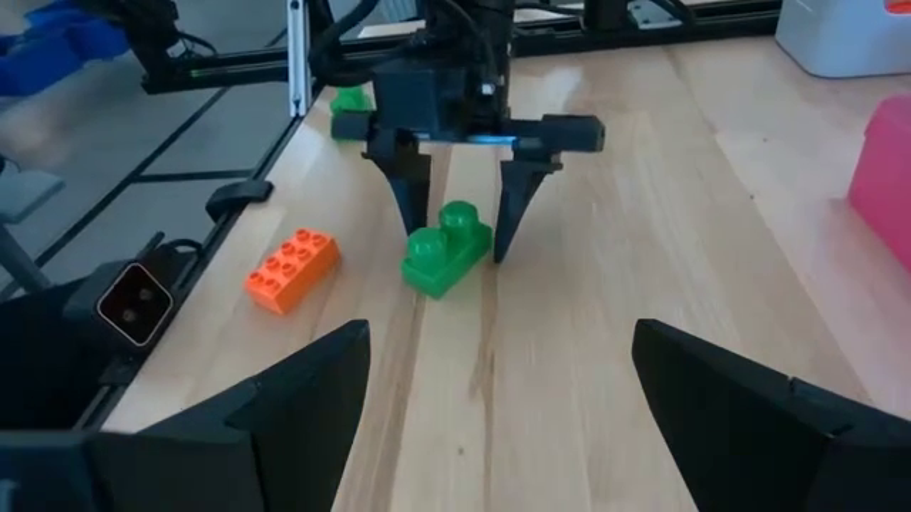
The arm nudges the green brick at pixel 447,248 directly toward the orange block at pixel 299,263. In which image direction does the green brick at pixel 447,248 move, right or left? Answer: Left.
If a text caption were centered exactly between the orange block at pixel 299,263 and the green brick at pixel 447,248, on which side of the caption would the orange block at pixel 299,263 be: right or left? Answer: Left.
